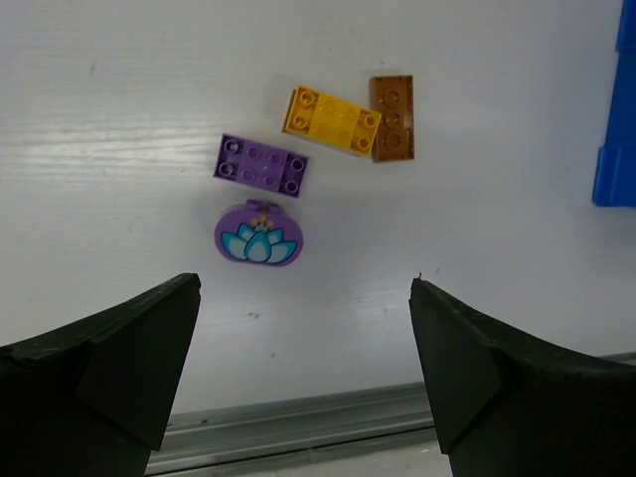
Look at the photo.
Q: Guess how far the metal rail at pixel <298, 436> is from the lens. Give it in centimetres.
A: About 35.6 cm.
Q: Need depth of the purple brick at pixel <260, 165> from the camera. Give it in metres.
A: About 0.277 m.
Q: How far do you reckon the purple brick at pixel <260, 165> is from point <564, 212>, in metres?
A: About 0.283 m.
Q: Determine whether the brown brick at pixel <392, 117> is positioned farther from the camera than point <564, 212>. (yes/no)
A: No.
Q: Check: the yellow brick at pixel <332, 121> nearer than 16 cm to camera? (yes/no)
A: No.
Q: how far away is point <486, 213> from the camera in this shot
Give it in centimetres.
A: About 34.2 cm.
